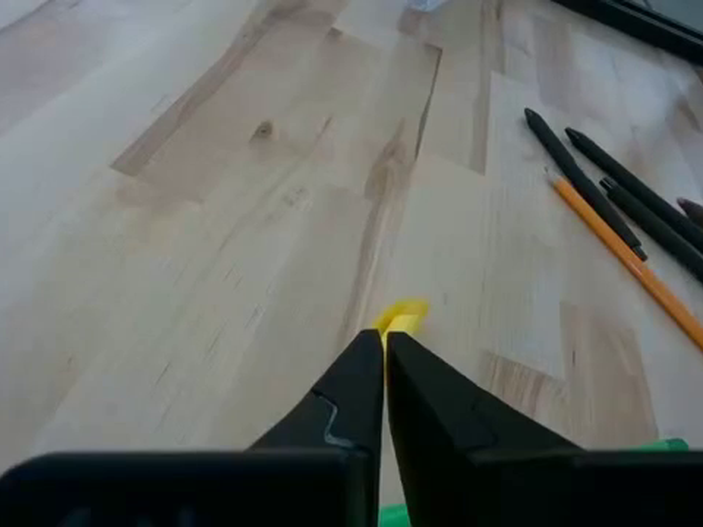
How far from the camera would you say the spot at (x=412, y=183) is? 25.9 cm
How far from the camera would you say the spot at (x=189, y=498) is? 3.5 cm
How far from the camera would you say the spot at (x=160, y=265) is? 18.1 cm
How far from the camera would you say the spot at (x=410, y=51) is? 35.6 cm
